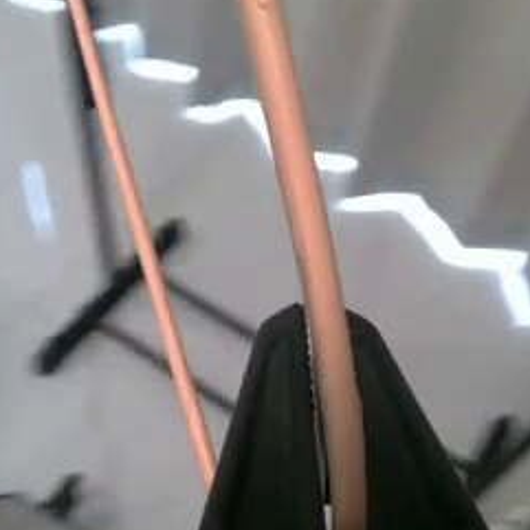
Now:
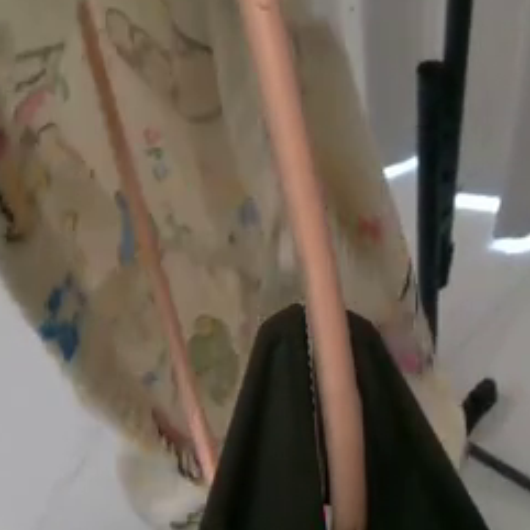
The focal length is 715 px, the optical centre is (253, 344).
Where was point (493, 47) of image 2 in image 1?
out of view
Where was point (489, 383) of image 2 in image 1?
[174, 223]
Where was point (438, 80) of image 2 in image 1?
out of view
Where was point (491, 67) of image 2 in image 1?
out of view
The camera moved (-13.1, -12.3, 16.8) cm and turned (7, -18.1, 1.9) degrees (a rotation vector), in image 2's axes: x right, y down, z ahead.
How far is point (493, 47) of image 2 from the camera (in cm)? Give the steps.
Same point in image 1: out of view, so can't triangulate
Depth ~ 120.1 cm
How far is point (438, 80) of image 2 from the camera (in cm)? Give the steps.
Same point in image 1: out of view, so can't triangulate
Depth ~ 61.3 cm
